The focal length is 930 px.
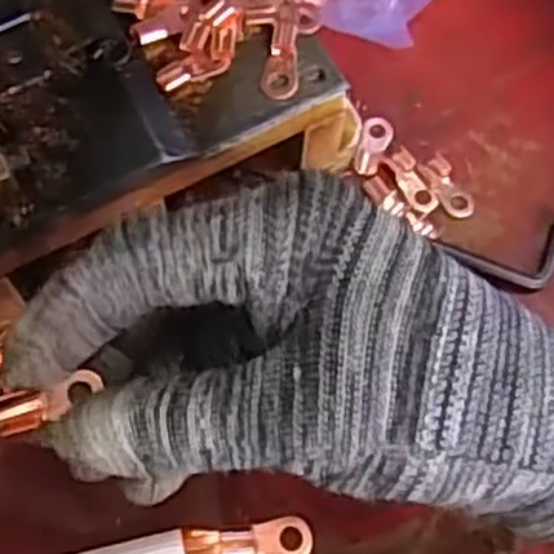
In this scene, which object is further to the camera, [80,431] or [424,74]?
[424,74]

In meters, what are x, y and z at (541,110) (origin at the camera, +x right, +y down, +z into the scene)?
(0.103, -0.065, 0.371)

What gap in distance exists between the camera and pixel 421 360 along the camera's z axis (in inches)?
7.89

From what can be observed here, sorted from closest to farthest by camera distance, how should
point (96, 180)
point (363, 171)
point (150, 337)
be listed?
point (150, 337)
point (96, 180)
point (363, 171)

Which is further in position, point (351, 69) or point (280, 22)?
point (351, 69)

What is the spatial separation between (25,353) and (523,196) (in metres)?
0.21

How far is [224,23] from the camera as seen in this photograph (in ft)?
0.98

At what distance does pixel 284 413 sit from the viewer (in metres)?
0.20

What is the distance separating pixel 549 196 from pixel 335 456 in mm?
192

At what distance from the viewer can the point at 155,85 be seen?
0.29 m

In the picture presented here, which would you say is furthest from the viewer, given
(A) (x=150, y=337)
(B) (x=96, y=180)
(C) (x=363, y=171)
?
(C) (x=363, y=171)

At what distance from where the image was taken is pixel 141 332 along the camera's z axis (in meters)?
0.23

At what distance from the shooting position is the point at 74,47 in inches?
11.40

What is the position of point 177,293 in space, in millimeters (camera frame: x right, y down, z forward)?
(-23, 4, 215)

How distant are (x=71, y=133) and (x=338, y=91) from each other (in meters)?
0.09

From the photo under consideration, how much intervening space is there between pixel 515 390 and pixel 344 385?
0.118 feet

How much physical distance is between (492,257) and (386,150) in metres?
0.06

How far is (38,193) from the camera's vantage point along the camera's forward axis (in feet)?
0.89

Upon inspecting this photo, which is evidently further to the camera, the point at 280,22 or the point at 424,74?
the point at 424,74

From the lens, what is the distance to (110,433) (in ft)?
0.68

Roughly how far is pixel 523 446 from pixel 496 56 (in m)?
0.22

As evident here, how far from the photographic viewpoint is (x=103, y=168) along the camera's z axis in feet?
0.91

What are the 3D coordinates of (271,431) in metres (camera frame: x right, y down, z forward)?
(-0.001, 0.033, 0.201)
